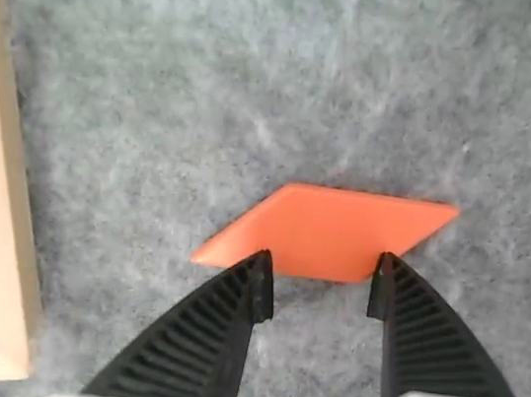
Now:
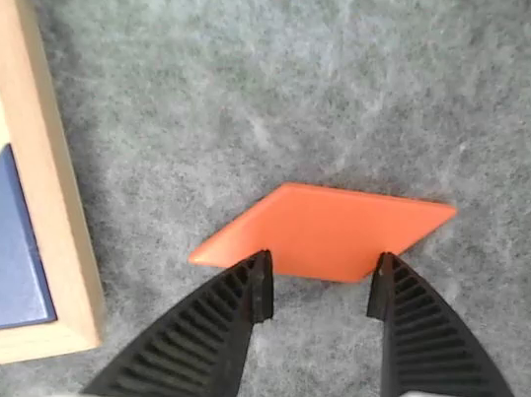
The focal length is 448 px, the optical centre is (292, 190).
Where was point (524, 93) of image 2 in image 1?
[527, 94]
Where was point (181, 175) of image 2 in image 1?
[183, 175]
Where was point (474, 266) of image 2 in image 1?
[476, 267]
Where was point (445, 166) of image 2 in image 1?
[448, 167]
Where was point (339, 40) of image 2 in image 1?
[342, 41]
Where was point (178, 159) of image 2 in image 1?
[180, 159]
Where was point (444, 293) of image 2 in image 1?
[446, 293]
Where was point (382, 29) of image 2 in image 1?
[386, 29]
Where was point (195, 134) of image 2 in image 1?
[199, 134]
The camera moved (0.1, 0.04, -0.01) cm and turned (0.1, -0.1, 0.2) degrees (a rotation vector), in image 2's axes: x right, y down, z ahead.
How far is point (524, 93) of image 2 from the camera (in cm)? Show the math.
Same point in image 1: (527, 94)
Lens distortion: small
Without the rotation = (527, 94) rotated by (-0.1, 0.1, -0.2) degrees = (528, 94)
Shift in x = 528 - 524 = 4 px, too small to triangulate
Depth ≈ 12.7 cm
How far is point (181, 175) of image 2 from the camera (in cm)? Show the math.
Same point in image 1: (183, 175)
Lens distortion: small
Without the rotation = (183, 175) rotated by (-0.1, 0.1, -0.2) degrees = (184, 176)
Shift in x = 184 - 181 = 3 px, too small to triangulate
Depth ≈ 12.9 cm
